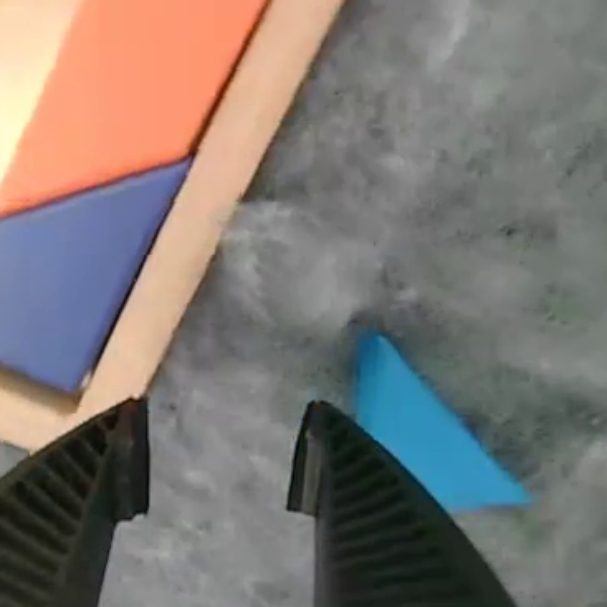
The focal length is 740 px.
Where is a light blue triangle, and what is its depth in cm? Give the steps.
Location: (420, 430)
Opposite edges: (352, 359), (487, 505)
Span in pixels = √((487 − 352)² + (505 − 359)²) = 199 px
Real span ≈ 3.9 cm
Depth = focal length × real span ÷ span in pixels = 740 × 3.9 ÷ 199 = 14.5 cm
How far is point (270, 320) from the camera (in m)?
0.141
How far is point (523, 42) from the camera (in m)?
0.128
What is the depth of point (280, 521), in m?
0.156
